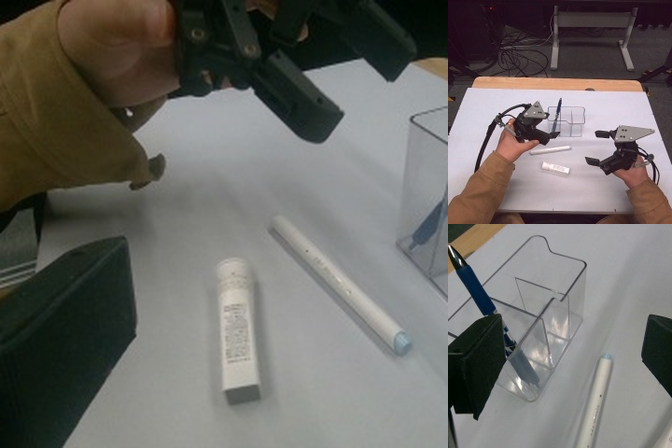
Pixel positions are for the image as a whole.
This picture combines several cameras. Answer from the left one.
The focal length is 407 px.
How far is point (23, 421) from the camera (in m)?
0.06
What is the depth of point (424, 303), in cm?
26.2
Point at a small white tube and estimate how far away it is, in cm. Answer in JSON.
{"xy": [238, 336], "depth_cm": 22.6}
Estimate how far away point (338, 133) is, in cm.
45.0
